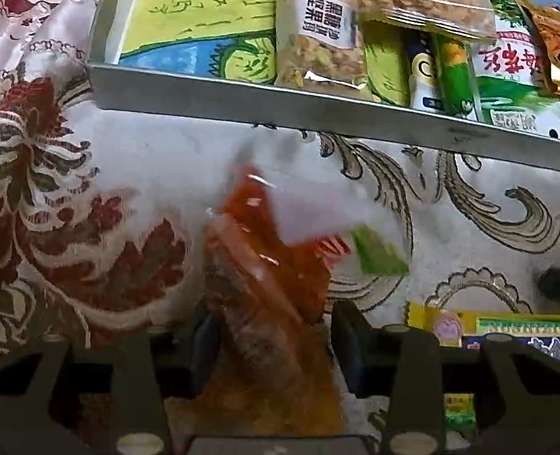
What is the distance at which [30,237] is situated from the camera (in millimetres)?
161

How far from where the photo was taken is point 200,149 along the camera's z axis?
202mm

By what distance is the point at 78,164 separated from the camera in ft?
0.604

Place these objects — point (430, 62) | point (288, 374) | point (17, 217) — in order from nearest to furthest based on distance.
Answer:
1. point (288, 374)
2. point (17, 217)
3. point (430, 62)

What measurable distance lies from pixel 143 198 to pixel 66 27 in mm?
110

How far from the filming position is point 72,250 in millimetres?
163

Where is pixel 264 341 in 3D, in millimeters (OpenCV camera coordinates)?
(-4, 31, 125)

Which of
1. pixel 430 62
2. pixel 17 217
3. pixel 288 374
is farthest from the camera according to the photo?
pixel 430 62

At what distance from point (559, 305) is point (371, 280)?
96mm

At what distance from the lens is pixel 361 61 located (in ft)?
0.692

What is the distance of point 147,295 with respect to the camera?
0.162 meters

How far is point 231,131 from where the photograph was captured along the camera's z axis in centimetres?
21.1

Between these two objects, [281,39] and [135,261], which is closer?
[135,261]

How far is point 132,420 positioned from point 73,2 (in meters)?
0.233

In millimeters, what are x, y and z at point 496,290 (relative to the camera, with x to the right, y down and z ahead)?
(97, 30, 193)

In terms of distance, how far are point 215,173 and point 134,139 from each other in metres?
0.041

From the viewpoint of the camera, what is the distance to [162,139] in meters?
0.201

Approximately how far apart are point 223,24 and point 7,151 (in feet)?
0.455

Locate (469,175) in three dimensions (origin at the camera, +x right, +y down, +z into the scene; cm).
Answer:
(10.1, -2.7, 23.3)

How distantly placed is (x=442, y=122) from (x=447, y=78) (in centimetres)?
3.6

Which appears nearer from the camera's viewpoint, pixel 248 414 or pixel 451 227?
pixel 248 414

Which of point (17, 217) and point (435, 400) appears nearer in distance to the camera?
point (435, 400)

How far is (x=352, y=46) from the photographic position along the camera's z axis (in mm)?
211
